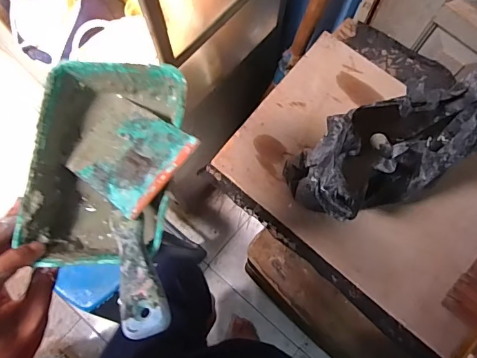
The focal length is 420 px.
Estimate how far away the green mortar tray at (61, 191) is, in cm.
35.4
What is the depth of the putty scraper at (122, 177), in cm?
32.2
